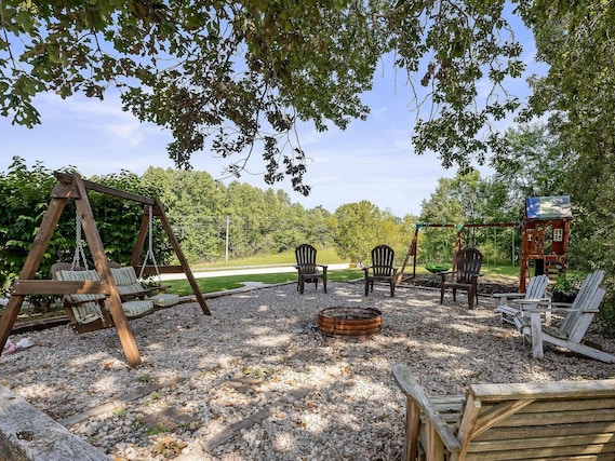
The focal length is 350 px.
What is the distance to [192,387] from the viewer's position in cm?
288

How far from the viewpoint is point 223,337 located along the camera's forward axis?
4311 mm

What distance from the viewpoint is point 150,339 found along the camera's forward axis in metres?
4.22

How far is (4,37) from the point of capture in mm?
2204

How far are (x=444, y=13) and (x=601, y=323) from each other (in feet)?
15.6

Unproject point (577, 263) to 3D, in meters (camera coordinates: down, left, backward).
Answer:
(1.02, -8.24, -10.21)

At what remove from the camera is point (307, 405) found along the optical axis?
255 centimetres

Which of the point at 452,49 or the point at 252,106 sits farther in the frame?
the point at 252,106

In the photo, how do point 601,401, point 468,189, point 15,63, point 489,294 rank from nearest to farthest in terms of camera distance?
point 601,401 < point 15,63 < point 489,294 < point 468,189

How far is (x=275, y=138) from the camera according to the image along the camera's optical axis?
406 centimetres

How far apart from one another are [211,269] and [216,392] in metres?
12.2

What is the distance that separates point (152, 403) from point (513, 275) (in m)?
11.3

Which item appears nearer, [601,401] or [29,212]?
[601,401]

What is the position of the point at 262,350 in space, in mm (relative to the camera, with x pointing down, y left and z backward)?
(1318, 493, -3810)

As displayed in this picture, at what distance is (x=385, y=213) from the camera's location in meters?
13.7

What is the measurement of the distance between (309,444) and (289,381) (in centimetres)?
90

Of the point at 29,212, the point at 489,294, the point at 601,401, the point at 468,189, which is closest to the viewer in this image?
the point at 601,401

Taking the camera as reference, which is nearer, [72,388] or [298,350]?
[72,388]

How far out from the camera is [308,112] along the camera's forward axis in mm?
5628

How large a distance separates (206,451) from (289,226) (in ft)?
82.0

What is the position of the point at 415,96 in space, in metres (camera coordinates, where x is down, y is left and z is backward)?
(-1.39, -1.12, -3.54)

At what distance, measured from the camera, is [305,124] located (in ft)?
24.0

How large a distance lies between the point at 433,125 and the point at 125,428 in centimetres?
580
